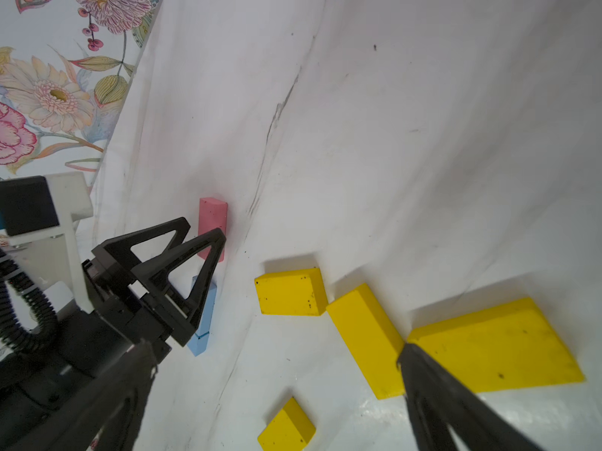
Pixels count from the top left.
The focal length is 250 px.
Operator: Scanning the photo from top to bottom, do you reach the pink block at (212,208) before the small yellow block at (290,292)?
Robot: yes
Operator: Would shifting the gripper to the right, as the camera sees it, shrink its sideways misalignment with the pink block at (212,208)?
Robot: no
